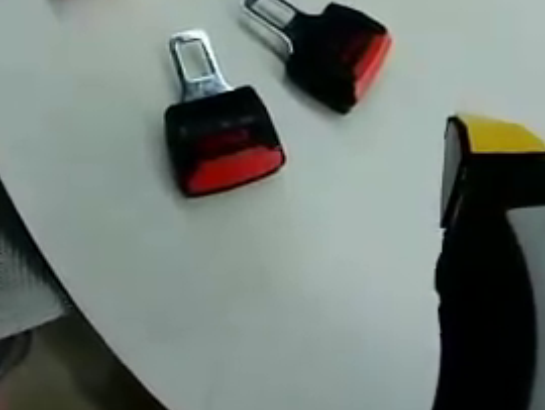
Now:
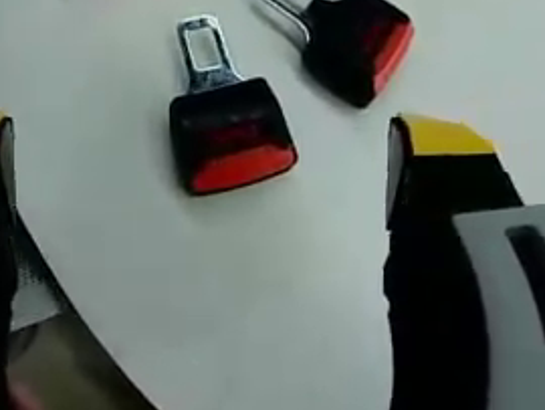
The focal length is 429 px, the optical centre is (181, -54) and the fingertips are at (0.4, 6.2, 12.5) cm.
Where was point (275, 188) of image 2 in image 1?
[265, 189]
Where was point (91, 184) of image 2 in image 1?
[90, 189]
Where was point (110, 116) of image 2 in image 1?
[106, 124]
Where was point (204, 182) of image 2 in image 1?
[199, 184]
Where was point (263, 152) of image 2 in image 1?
[253, 154]
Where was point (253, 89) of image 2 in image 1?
[242, 97]
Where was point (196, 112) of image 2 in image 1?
[190, 119]
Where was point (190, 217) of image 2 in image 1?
[185, 217]
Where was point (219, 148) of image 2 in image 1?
[212, 152]
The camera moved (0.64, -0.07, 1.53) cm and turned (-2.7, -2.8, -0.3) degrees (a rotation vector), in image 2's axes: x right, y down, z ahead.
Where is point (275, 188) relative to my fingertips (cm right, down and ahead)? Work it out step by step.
Match in image 1: (265, 189)
Lens distortion: significant, but it mostly cancels in the depth
With the camera's turn undone = (265, 189) rotated by (2.7, 2.8, 0.3) degrees = (283, 166)
Parallax in y = 166 − 188 = -22 px
Pixels from centre = 166 − (-54) = 220 px
Depth = (focal length × move down − pixels from centre × move ahead) ÷ parallax = (429 × (-0.07) − 220 × 1.53) ÷ (-22) = (-30.03 − 336.6) ÷ (-22) = -366.63 ÷ (-22) = 16.7 cm
Right of the camera ≈ 4.2 cm
Down from the camera ≈ 10.9 cm
Offset = (right, down, depth) − fingertips = (4.2, 10.9, 16.7) − (0.4, 6.2, 12.5) = (3.8, 4.7, 4.2) cm
If I closed now, would that point be between the fingertips? no
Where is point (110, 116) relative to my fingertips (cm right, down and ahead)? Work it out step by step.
Match in image 1: (106, 124)
Lens distortion: significant, but it mostly cancels in the depth
With the camera's turn undone = (106, 124) rotated by (2.7, 2.8, 0.3) degrees = (128, 99)
Parallax in x = 128 − 110 = 18 px
Pixels from centre = 128 − 181 = -53 px
Depth = (focal length × move right − pixels from centre × move ahead) ÷ parallax = (429 × 0.64 − (-53) × 1.53) ÷ 18 = (274.56 − (-81.09)) ÷ 18 = 355.65 ÷ 18 = 19.8 cm
Right of the camera ≈ -3.5 cm
Down from the camera ≈ 8.4 cm
Offset = (right, down, depth) − fingertips = (-3.5, 8.4, 19.8) − (0.4, 6.2, 12.5) = (-3.9, 2.2, 7.3) cm
If I closed now, would that point be between the fingertips? no
